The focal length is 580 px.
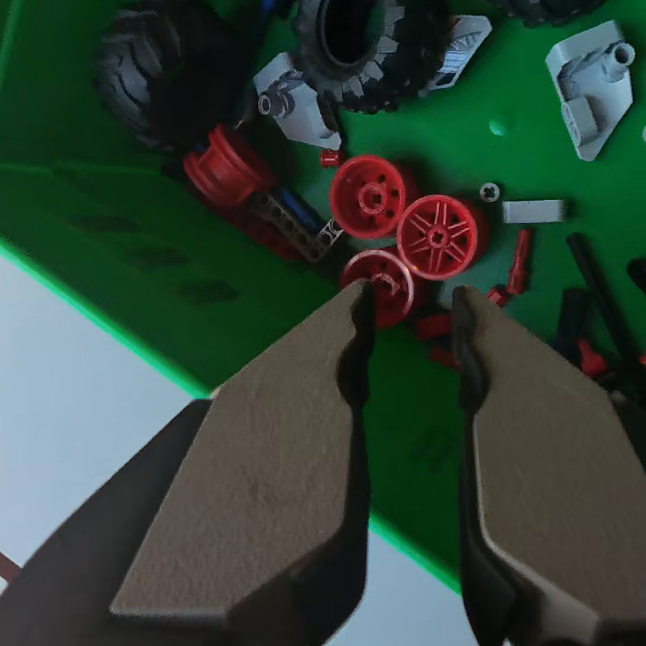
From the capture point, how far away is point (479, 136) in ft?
0.705

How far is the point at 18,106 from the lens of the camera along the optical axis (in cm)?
22.2

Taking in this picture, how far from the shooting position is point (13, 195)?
0.710ft

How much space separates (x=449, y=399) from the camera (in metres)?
0.210

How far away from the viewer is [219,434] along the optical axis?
0.091 meters

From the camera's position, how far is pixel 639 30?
0.603 feet

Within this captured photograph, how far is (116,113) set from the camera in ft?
0.747

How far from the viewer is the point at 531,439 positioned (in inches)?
3.24
